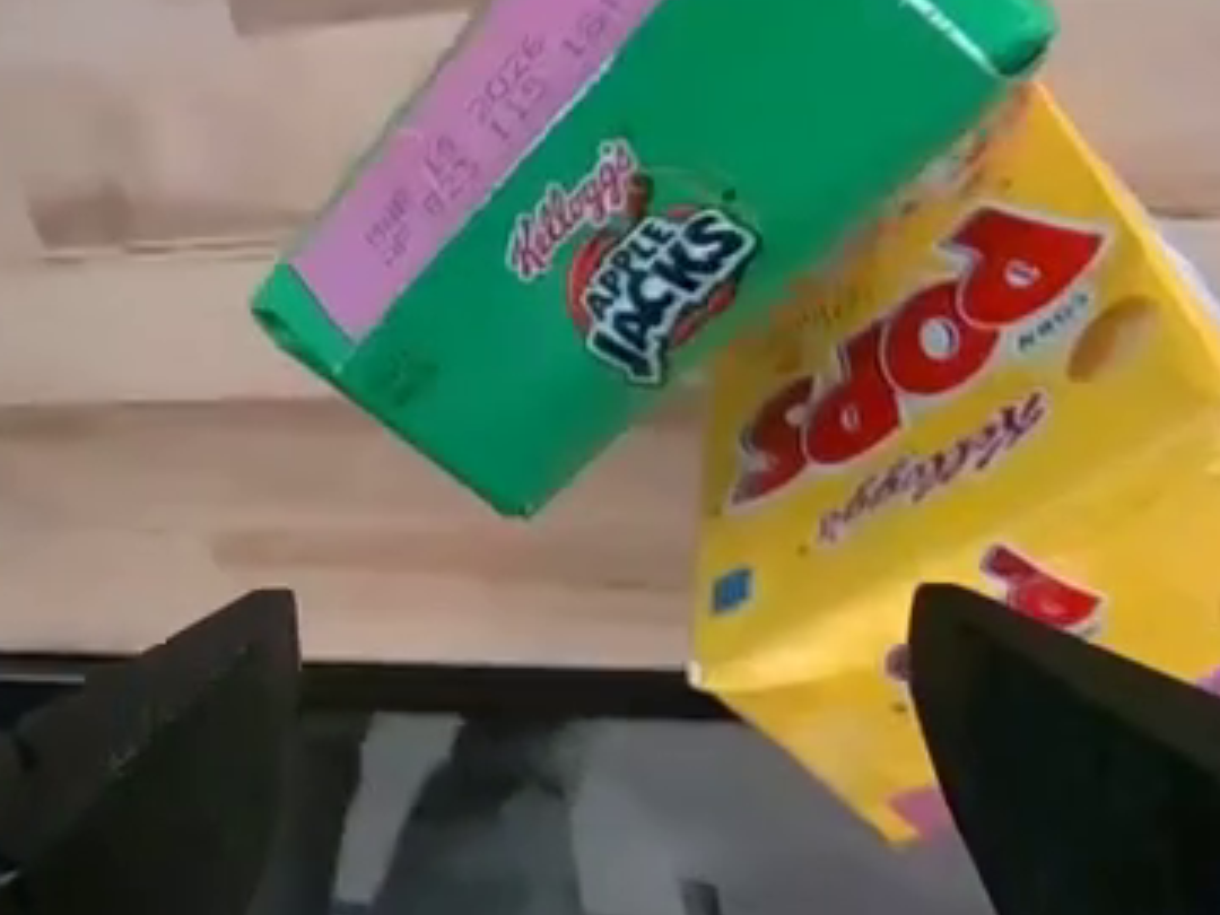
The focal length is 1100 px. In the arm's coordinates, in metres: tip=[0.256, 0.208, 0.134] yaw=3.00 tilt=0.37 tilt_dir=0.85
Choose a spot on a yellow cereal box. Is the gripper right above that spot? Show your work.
Yellow cereal box: at (1001, 421)
Where the gripper would land: (708, 108)
Error right in the picture ~ 0.042 m
Error up in the picture ~ 0.001 m
Picture right, in the arm's axes = (cos(yaw), sin(yaw)) = (cos(3.00), sin(3.00)) = (-0.990, 0.141)
Picture up, in the arm's axes = (-sin(yaw), cos(yaw)) = (-0.141, -0.990)
Move = error right * picture right + error up * picture up = 0.042 * (-0.990, 0.141) + 0.001 * (-0.141, -0.990) = (-0.042, 0.005) m
Target = tip + move = (0.256, 0.208) + (-0.042, 0.005) = (0.214, 0.213) m
Length of the move = sqrt((-0.042)**2 + 0.005**2) = 0.042 m
Lined up (within 0.02 m)? 0.042 >= 0.02, so no
